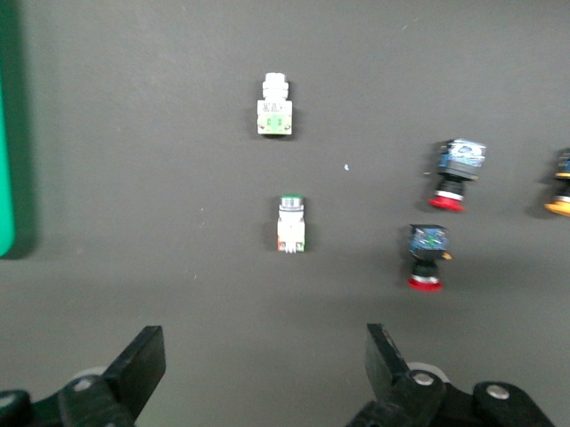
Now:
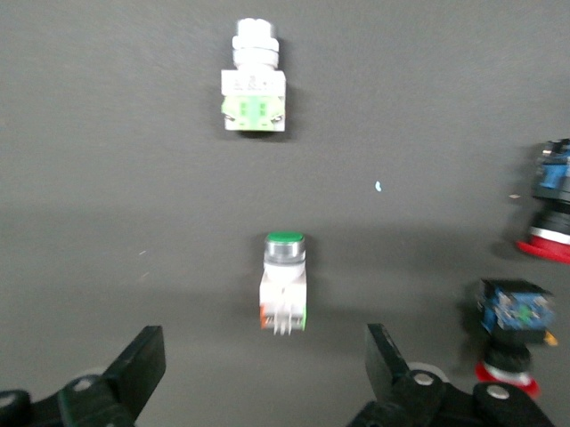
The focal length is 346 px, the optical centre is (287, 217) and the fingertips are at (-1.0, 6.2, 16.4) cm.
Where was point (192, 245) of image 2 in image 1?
[234, 204]
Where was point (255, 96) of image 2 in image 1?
[275, 115]
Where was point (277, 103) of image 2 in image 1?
[287, 118]
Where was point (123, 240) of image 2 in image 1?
[190, 202]
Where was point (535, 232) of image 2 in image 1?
[437, 193]
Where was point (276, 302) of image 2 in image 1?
[286, 233]
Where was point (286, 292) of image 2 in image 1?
[293, 227]
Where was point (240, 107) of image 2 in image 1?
[267, 120]
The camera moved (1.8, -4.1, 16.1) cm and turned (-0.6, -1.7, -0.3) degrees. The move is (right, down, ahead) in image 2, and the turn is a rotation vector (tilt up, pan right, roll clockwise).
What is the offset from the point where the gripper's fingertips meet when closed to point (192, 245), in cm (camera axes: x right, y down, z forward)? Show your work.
Same point in image 1: (234, 204)
Lens distortion: small
With the camera's turn undone = (234, 204) rotated by (0.6, 1.7, 0.3) degrees = (245, 200)
Disparity in x = 245 - 192 = 53 px
Pixels from centre = 245 - 287 = -42 px
Depth = (focal length * move right - pixels from centre * move ahead) / disparity = (346 * 1.8 - (-42) * 16.1) / 53 = (622.8 - (-676.2)) / 53 = 1299 / 53 = 24.5 cm
Right of the camera = (x - centre x) * depth / focal length = (192 - 287) * 24.5 / 346 = -6.7 cm
Down from the camera = (y - centre y) * depth / focal length = (245 - 217) * 24.5 / 346 = 2.0 cm
From the fingertips = (right, down, depth) - fingertips = (-6.7, 2.0, 24.5) - (-1.0, 6.2, 16.4) = (-5.7, -4.2, 8.1) cm
Would closing now pinch that exact spot? no
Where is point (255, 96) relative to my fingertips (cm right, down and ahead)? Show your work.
Same point in image 1: (275, 115)
Lens distortion: small
With the camera's turn undone = (275, 115) rotated by (0.6, 1.7, 0.3) degrees = (286, 111)
Disparity in x = 286 - 255 = 31 px
Pixels from centre = 286 - 287 = -1 px
Depth = (focal length * move right - pixels from centre * move ahead) / disparity = (346 * 1.8 - (-1) * 16.1) / 31 = (622.8 - (-16.1)) / 31 = 638.9 / 31 = 20.6 cm
Right of the camera = (x - centre x) * depth / focal length = (255 - 287) * 20.6 / 346 = -1.9 cm
Down from the camera = (y - centre y) * depth / focal length = (96 - 217) * 20.6 / 346 = -7.2 cm
From the fingertips = (right, down, depth) - fingertips = (-1.9, -7.2, 20.6) - (-1.0, 6.2, 16.4) = (-0.9, -13.4, 4.2) cm
Would closing now pinch that exact spot? no
